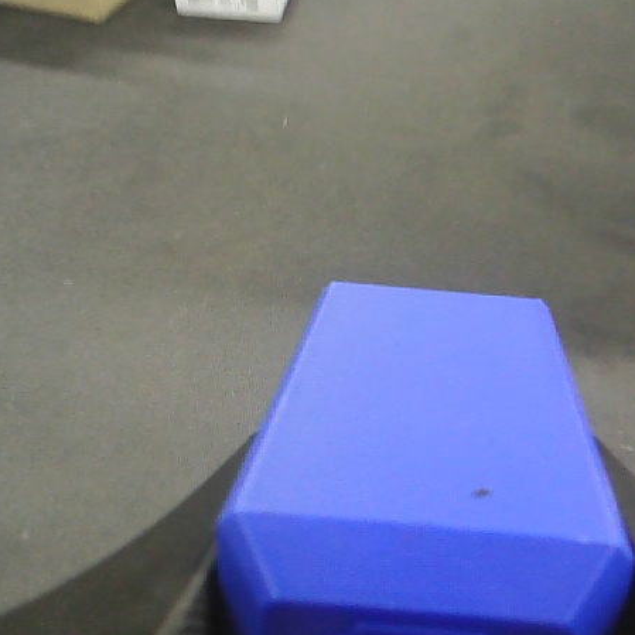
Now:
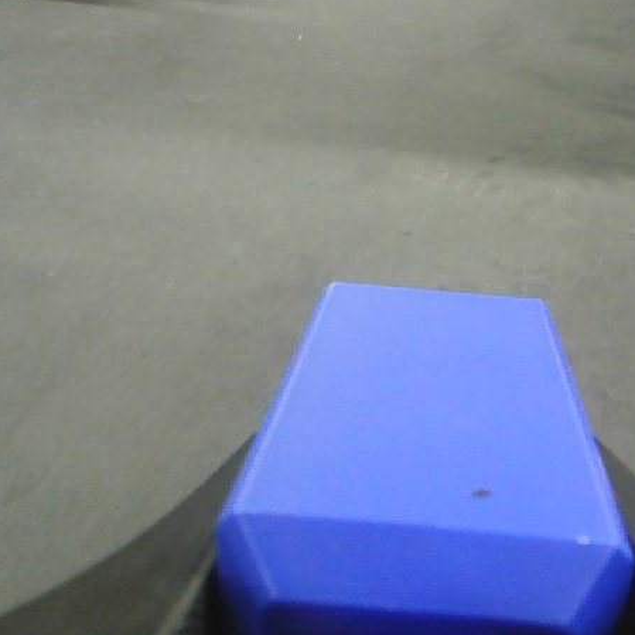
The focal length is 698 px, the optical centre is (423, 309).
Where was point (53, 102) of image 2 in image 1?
[21, 246]
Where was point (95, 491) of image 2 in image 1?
out of view
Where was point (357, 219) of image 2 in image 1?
hidden
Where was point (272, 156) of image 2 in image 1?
[252, 330]
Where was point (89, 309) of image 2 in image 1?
hidden
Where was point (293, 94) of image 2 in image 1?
[277, 222]
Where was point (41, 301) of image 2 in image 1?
[17, 579]
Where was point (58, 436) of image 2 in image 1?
out of view
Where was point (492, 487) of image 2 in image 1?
moved
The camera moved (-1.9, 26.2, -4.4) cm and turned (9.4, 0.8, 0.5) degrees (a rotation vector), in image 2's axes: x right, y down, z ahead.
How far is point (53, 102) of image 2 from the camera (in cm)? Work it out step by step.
In image 1: (21, 246)
Lens distortion: small
With the camera's turn undone = (21, 246) rotated by (-9.4, -0.8, -0.5) degrees = (8, 364)
Parallax in y = 364 - 102 = 262 px
Pixels from centre = 364 - 309 = 55 px
Depth = (focal length × move down - pixels from centre × move ahead) / parallax = (698 × 26.2 - 55 × (-4.4)) / 262 = (18287.6 - (-242)) / 262 = 18529.6 / 262 = 70.7 cm
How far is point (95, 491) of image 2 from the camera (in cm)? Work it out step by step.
In image 1: out of view, so can't triangulate
Estimated depth ≈ 36.3 cm
